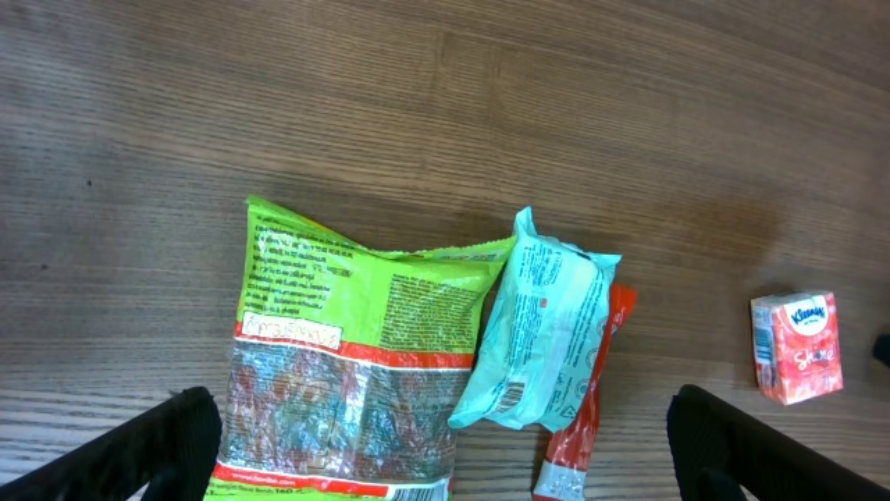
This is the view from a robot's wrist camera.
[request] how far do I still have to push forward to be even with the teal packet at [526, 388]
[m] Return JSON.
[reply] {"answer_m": 0.119}
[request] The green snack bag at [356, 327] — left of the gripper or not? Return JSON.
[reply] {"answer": true}
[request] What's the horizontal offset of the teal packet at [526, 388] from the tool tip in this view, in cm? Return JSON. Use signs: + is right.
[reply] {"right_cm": 4.4}
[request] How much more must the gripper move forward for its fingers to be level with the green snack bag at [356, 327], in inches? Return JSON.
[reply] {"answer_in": 4.7}
